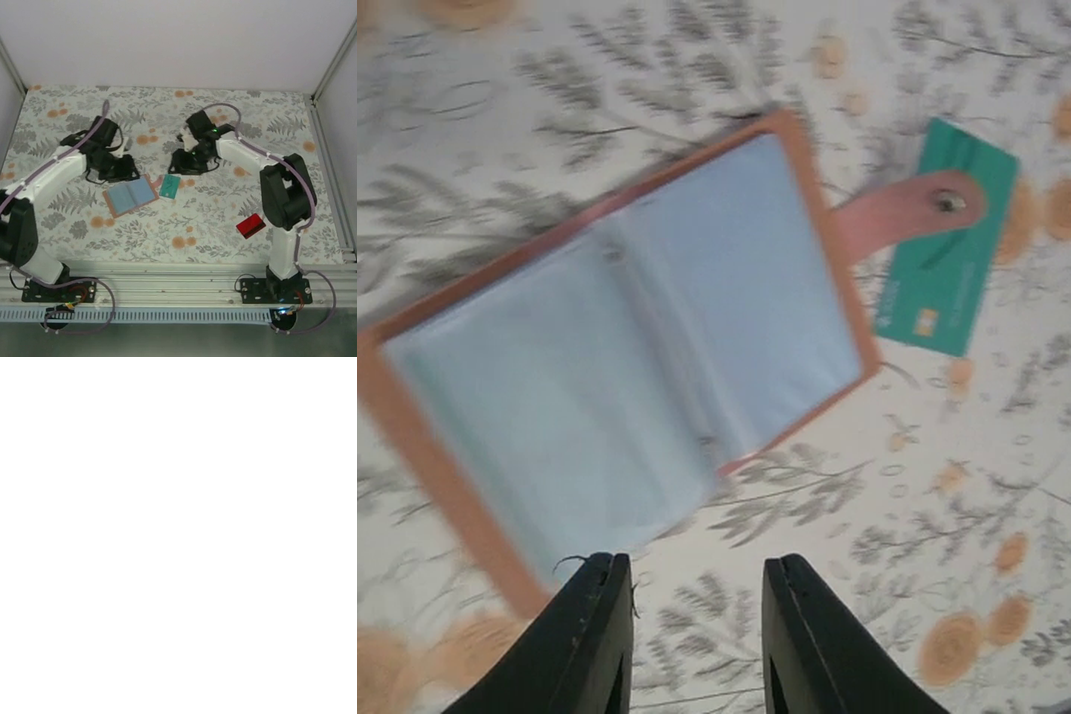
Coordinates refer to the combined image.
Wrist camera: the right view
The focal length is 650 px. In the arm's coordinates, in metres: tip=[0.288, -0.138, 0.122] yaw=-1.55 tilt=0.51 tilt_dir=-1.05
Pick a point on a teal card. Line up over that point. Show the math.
Teal card: at (945, 243)
Spot straight below the gripper: (533, 402)
Gap right in the picture ≈ 0.166 m
Gap up in the picture ≈ 0.044 m
Picture right, in the arm's axes = (cos(yaw), sin(yaw)) = (cos(-1.55), sin(-1.55)) = (0.021, -1.000)
Picture up, in the arm's axes = (-sin(yaw), cos(yaw)) = (1.000, 0.021)
Move = gap right × picture right + gap up × picture up = 0.166 × (0.021, -1.000) + 0.044 × (1.000, 0.021) = (0.047, -0.165) m
Target = tip + move = (0.288, -0.138) + (0.047, -0.165) = (0.335, -0.303) m
Length of the move = √(0.047² + (-0.165)²) = 0.172 m
Already lined up (within 0.02 m)? 0.172 ≥ 0.02, so no
